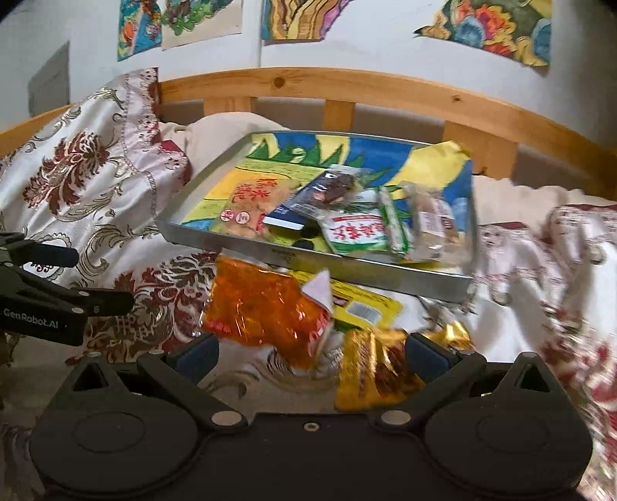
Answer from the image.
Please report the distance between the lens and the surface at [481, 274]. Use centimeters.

roughly 24.5 cm

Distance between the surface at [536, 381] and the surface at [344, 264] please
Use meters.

roughly 0.191 m

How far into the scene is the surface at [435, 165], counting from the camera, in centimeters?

roughly 36.3 cm

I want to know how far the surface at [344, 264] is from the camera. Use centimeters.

roughly 24.5 cm

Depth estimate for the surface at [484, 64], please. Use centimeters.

roughly 31.8 cm

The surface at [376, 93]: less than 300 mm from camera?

nope

